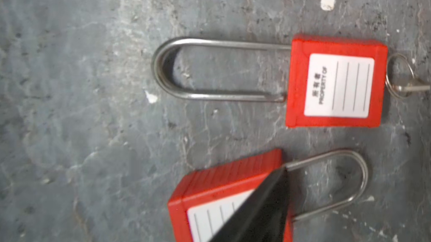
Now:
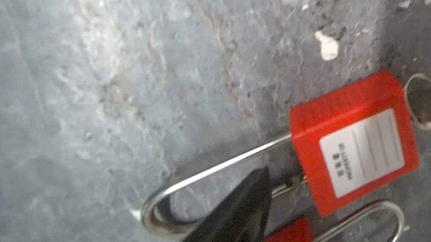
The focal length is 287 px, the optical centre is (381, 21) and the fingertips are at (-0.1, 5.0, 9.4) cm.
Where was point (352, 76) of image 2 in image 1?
[342, 30]
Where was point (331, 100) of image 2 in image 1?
[321, 39]
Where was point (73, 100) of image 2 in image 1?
out of view
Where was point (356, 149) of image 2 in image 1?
[334, 80]
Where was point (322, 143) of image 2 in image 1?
[311, 58]
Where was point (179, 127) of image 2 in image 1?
[200, 32]
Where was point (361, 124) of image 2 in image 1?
[346, 59]
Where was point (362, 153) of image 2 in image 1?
[338, 86]
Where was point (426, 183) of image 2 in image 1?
[395, 156]
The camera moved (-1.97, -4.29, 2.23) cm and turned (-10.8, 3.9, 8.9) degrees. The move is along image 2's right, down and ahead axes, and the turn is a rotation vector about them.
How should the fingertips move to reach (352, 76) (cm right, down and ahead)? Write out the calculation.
Same point in image 1: (342, 30)
Lens distortion: small
Without the rotation = (342, 30) rotated by (10.8, -3.9, -8.9) degrees = (319, -17)
Disparity in y = -17 - 76 = -93 px
Pixels from centre = -17 - 21 = -38 px
Depth = (focal length * move down - pixels from centre * move ahead) / disparity = (287 * (-4.29) - (-38) * 2.23) / (-93) = (-1231.23 - (-84.74)) / (-93) = -1146.49 / (-93) = 12.3 cm
Right of the camera: about -1.3 cm
Down from the camera: about 2.2 cm
Offset = (right, down, depth) - fingertips = (-1.3, 2.2, 12.3) - (-0.1, 5.0, 9.4) = (-1.2, -2.8, 2.9) cm
Would the fingertips close on that exact spot? no
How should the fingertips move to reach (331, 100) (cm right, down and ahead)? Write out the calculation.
Same point in image 1: (321, 39)
Lens distortion: small
Without the rotation = (321, 39) rotated by (10.8, -3.9, -8.9) degrees = (299, -4)
Disparity in y = -4 - 100 = -104 px
Pixels from centre = -4 - 21 = -25 px
Depth = (focal length * move down - pixels from centre * move ahead) / disparity = (287 * (-4.29) - (-25) * 2.23) / (-104) = (-1231.23 - (-55.75)) / (-104) = -1175.48 / (-104) = 11.3 cm
Right of the camera: about -2.0 cm
Down from the camera: about 2.9 cm
Offset = (right, down, depth) - fingertips = (-2.0, 2.9, 11.3) - (-0.1, 5.0, 9.4) = (-1.9, -2.1, 1.9) cm
Would the fingertips close on that exact spot? no
